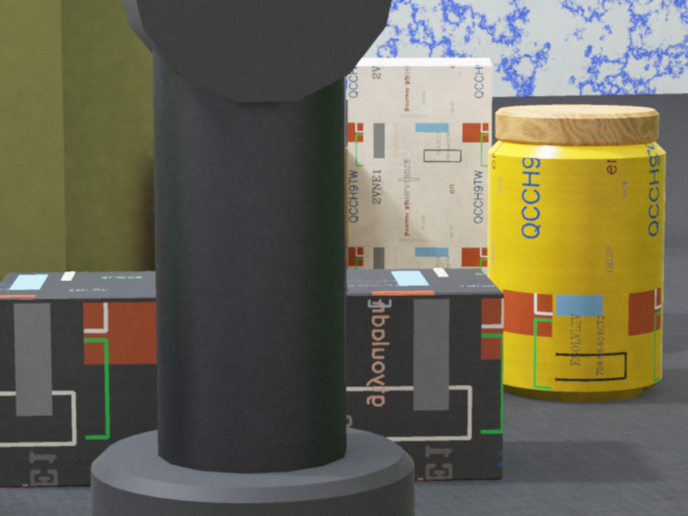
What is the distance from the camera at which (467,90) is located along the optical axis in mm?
1068

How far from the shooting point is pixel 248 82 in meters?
0.632

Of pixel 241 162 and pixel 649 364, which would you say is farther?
pixel 649 364

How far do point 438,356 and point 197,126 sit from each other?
0.597 feet

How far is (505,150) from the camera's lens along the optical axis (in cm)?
95.5

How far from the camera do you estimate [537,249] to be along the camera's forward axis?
94.3cm

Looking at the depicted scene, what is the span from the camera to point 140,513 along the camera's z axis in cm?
65.3

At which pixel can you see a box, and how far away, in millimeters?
[418, 163], 1074 millimeters

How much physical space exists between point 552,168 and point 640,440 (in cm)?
13.7

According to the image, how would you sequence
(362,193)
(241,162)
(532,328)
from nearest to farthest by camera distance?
(241,162) → (532,328) → (362,193)

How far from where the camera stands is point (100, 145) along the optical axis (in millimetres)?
946

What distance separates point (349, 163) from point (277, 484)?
1.462 ft

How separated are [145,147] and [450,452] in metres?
0.320

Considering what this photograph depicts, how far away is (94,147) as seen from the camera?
3.065ft

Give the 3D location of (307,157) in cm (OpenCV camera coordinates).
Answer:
(-1.2, -3.2, 65.6)

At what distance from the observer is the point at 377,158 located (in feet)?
3.526

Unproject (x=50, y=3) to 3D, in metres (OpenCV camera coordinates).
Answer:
(-0.123, -0.107, 0.865)

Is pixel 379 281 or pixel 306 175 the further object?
pixel 379 281
